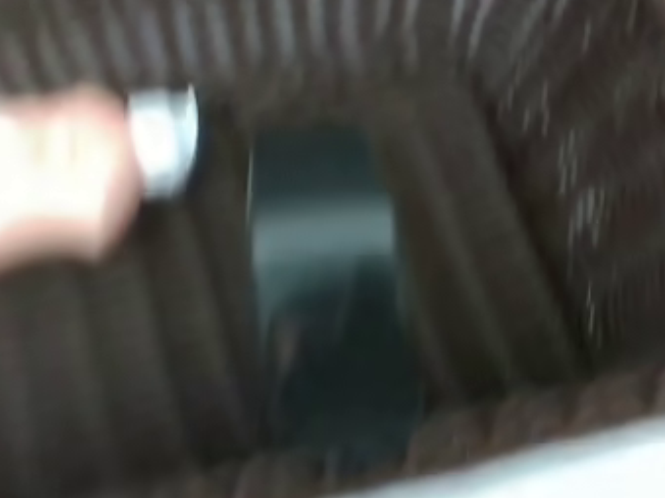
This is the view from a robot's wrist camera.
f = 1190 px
**depth from camera for the basket wall near (628, 110)
Round it. Spell it out.**
Fifteen inches

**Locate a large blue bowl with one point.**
Not visible

**How far would I have to move to get from the spot at (124, 463) to the spot at (591, 157) in a straight line? Round it. Spell it out.**
Seven inches

**Compute the depth of the spot at (2, 402) in camera coordinates. Round it. Spell it out.**
Fifteen inches

